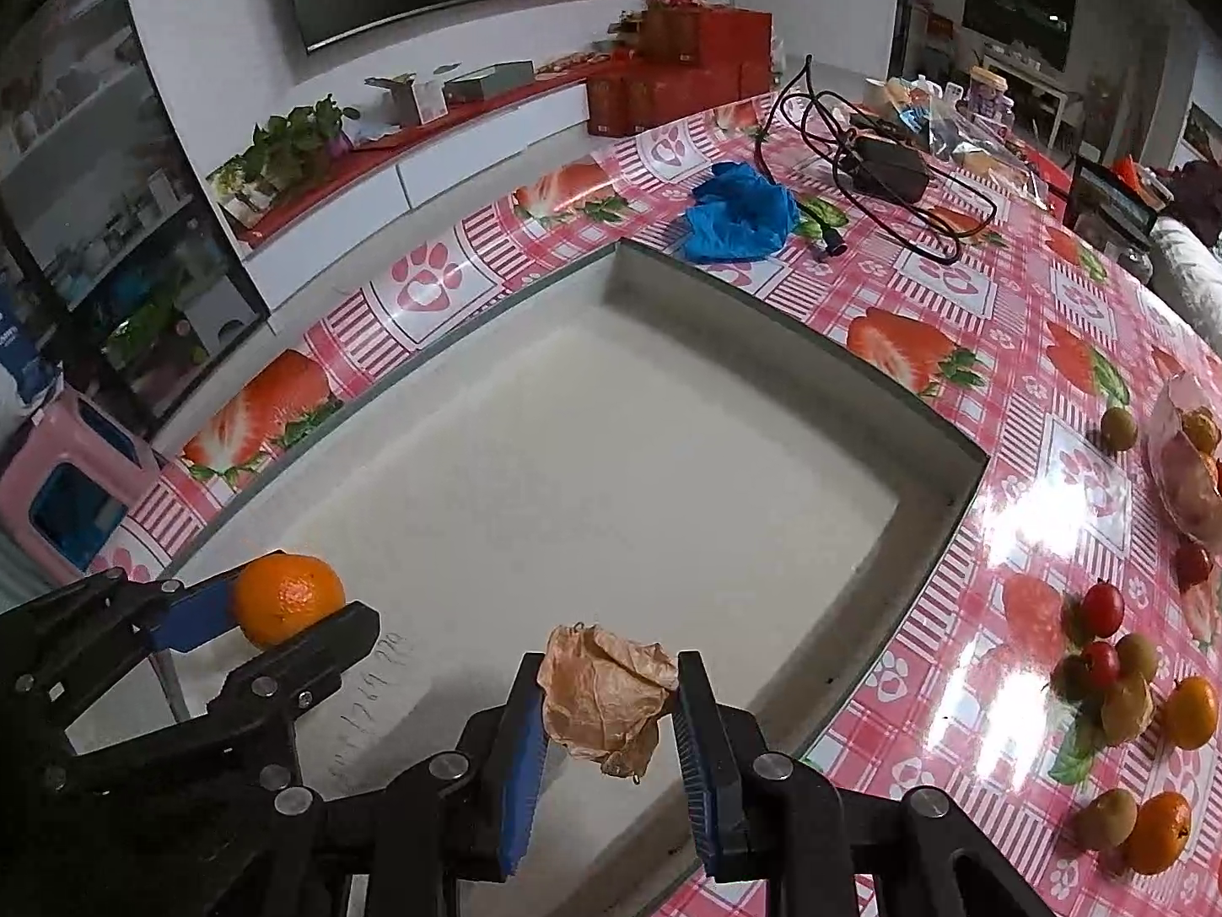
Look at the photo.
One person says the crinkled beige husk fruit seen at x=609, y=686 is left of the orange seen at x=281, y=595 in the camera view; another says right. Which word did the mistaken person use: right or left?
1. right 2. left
2
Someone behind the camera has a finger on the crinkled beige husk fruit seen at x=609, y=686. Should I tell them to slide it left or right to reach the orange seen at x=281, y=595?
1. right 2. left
2
